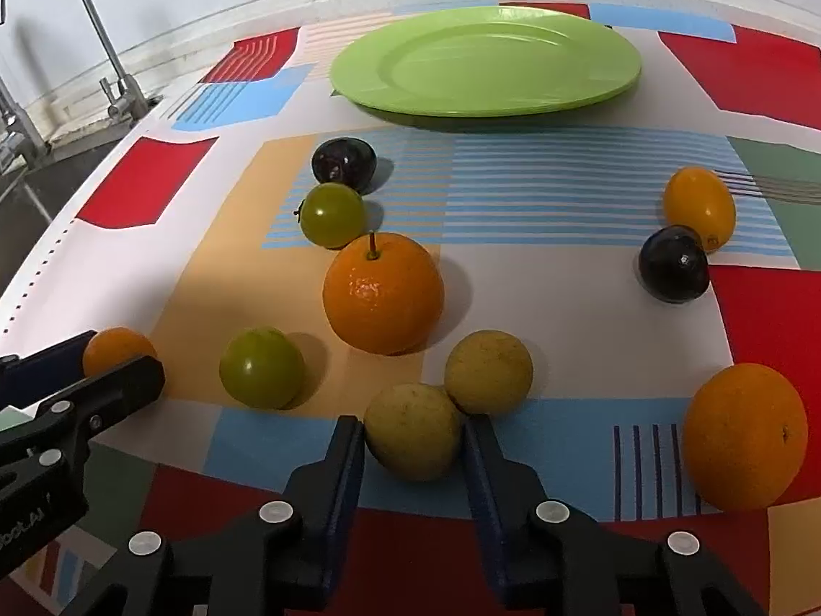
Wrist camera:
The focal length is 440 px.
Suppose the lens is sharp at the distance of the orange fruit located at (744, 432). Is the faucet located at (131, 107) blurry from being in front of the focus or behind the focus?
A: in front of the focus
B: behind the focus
B
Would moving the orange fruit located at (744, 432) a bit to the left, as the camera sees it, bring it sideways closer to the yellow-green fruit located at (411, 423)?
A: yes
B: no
A
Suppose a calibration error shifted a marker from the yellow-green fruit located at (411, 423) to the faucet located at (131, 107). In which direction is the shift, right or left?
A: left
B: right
A
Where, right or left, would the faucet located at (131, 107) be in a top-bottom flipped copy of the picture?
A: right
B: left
B
